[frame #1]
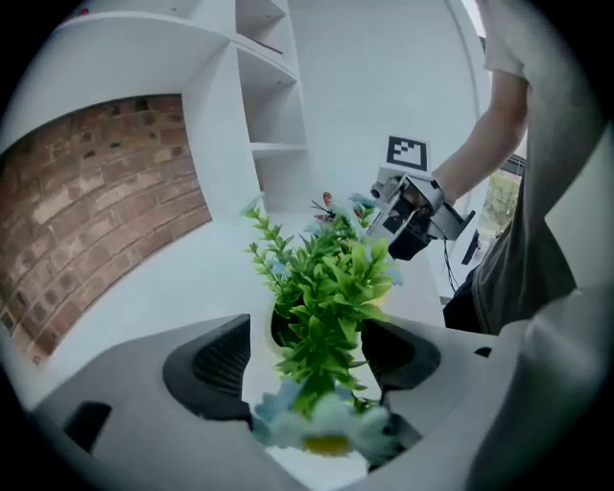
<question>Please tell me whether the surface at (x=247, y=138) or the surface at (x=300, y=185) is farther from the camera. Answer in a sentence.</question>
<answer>Ranking the surface at (x=247, y=138) and the surface at (x=300, y=185) by depth, the farther comes out as the surface at (x=300, y=185).</answer>
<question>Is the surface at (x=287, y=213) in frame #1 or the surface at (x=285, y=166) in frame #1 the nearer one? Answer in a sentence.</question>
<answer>In the comparison between the surface at (x=287, y=213) in frame #1 and the surface at (x=285, y=166) in frame #1, the closer to the camera is the surface at (x=285, y=166) in frame #1.</answer>
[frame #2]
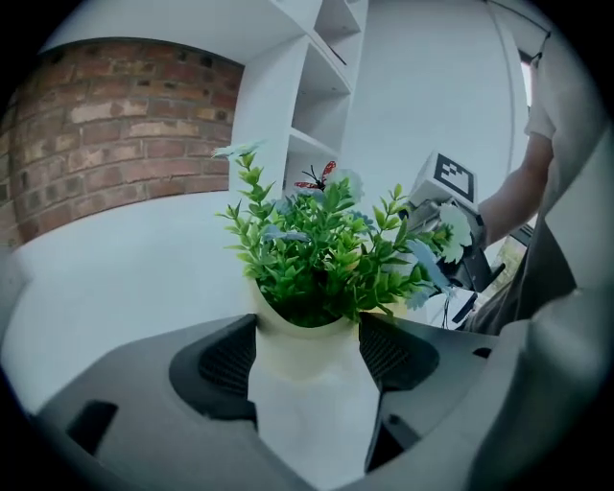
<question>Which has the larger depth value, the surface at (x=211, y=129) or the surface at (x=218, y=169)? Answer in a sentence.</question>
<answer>Of the surface at (x=211, y=129) and the surface at (x=218, y=169), the one farther from the camera is the surface at (x=218, y=169).</answer>
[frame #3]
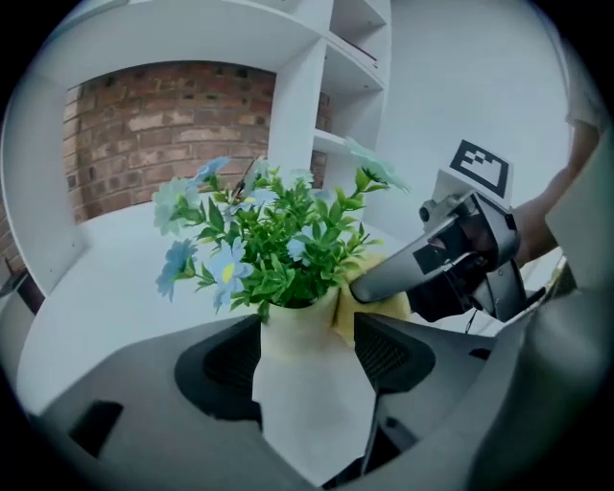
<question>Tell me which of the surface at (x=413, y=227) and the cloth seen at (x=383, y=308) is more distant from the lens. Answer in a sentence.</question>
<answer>When the surface at (x=413, y=227) and the cloth seen at (x=383, y=308) are compared by camera distance, the farther is the surface at (x=413, y=227).</answer>
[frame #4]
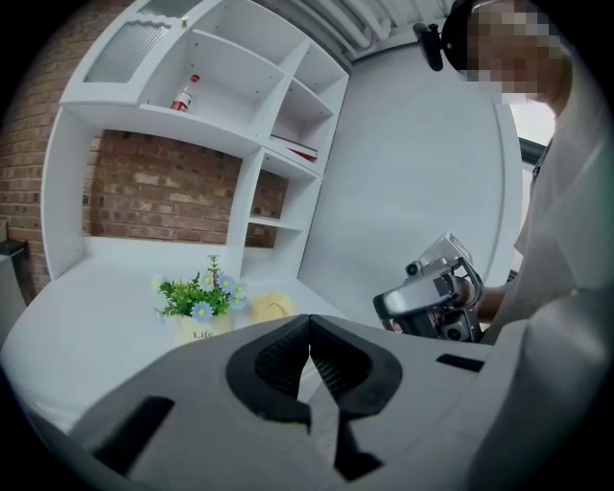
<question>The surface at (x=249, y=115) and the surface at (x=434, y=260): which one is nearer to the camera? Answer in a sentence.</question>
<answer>Of the surface at (x=249, y=115) and the surface at (x=434, y=260), nearest the camera position is the surface at (x=434, y=260).</answer>
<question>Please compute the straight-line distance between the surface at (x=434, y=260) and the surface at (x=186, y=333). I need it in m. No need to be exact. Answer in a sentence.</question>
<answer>The distance of the surface at (x=434, y=260) from the surface at (x=186, y=333) is about 0.46m.</answer>
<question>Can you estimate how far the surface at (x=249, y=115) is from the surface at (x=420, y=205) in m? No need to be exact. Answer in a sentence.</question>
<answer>The 3D distance between the surface at (x=420, y=205) and the surface at (x=249, y=115) comes to 0.93m.</answer>
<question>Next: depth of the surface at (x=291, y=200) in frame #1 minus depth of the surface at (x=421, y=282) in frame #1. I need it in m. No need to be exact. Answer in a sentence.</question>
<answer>From the viewpoint, the surface at (x=291, y=200) in frame #1 is farther than the surface at (x=421, y=282) in frame #1 by approximately 0.34m.</answer>
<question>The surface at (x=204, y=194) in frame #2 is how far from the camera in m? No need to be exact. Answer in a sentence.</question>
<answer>The camera sees the surface at (x=204, y=194) in frame #2 at a depth of 0.37m.</answer>
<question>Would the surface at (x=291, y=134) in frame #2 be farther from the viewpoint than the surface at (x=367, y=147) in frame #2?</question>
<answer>No</answer>
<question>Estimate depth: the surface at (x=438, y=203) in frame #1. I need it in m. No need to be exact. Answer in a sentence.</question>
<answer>The scene depth at the surface at (x=438, y=203) in frame #1 is 0.13m.</answer>
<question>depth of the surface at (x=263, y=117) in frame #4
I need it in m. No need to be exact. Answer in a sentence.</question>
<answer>Measured from the camera, the surface at (x=263, y=117) in frame #4 is 0.44m away.</answer>
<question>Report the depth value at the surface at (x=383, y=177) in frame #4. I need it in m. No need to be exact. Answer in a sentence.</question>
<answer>Judging by eye, the surface at (x=383, y=177) in frame #4 is 0.72m from the camera.</answer>
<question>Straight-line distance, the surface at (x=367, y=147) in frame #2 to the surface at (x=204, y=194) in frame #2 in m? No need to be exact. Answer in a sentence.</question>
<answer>The real-world distance between the surface at (x=367, y=147) in frame #2 and the surface at (x=204, y=194) in frame #2 is approximately 0.54m.</answer>
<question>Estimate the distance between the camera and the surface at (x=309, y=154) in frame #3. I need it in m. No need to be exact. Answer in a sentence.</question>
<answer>The surface at (x=309, y=154) in frame #3 lies at roughly 0.30m from the camera.</answer>
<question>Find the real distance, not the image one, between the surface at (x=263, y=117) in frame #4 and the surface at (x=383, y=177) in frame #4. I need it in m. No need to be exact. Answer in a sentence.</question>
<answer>In the real scene, the surface at (x=263, y=117) in frame #4 and the surface at (x=383, y=177) in frame #4 are separated by 0.68m, point to point.</answer>
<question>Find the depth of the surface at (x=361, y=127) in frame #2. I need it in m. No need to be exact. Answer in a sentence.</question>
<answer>From the lens, the surface at (x=361, y=127) in frame #2 is about 0.40m away.</answer>
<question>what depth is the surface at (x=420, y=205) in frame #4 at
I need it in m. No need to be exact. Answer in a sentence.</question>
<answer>The camera sees the surface at (x=420, y=205) in frame #4 at a depth of 0.59m.</answer>
